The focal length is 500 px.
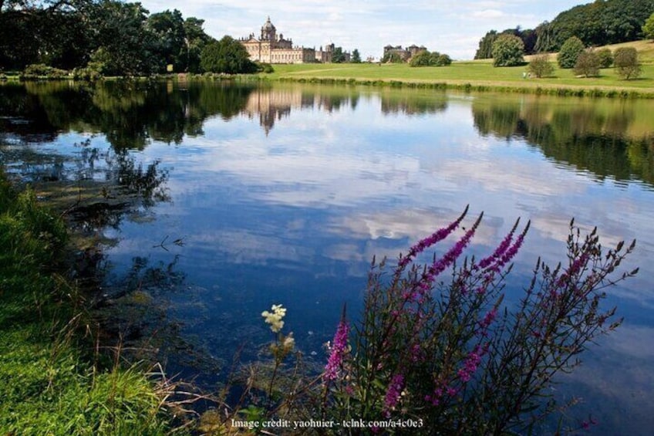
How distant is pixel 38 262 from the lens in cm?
848

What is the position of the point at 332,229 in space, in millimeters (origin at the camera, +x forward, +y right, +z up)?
(13703, 138, -319)

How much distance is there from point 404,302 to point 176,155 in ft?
71.2

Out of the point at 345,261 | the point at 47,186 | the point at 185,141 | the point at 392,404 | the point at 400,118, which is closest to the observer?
the point at 392,404

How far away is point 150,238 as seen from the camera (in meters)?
12.1

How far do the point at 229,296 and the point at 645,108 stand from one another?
70.3 meters

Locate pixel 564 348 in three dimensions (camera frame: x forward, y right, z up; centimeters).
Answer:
(415, 198, -109)

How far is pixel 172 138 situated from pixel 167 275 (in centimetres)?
2054

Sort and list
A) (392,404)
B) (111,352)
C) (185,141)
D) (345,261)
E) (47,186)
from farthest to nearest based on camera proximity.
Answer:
(185,141) → (47,186) → (345,261) → (111,352) → (392,404)

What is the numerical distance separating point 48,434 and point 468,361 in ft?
11.5

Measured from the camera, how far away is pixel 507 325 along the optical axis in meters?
8.58

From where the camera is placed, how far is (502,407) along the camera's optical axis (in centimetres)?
529

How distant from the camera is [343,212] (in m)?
15.4

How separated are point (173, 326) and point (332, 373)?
495 cm

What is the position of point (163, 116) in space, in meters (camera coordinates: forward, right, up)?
(39.44, -13.01, 8.08)

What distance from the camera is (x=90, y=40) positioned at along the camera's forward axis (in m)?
17.3

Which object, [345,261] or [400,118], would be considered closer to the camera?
[345,261]

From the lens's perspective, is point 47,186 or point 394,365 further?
point 47,186

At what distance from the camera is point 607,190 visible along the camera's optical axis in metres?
19.9

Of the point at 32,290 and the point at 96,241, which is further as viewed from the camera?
the point at 96,241

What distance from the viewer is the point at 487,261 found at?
171 inches

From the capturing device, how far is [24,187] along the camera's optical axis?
15414mm

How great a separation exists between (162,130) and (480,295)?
3023cm
